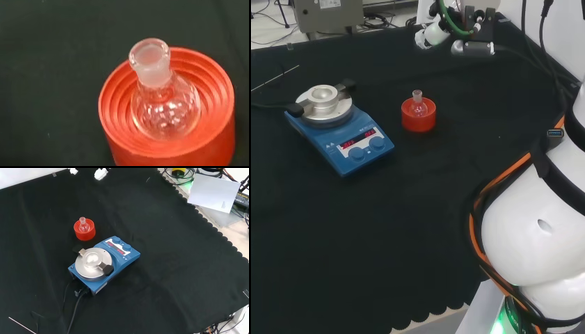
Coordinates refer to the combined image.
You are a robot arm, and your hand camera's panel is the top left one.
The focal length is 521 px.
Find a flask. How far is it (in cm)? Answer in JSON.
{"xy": [161, 102], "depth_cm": 34.8}
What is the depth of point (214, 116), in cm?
35.3
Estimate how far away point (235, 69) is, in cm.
42.9
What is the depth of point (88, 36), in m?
0.483
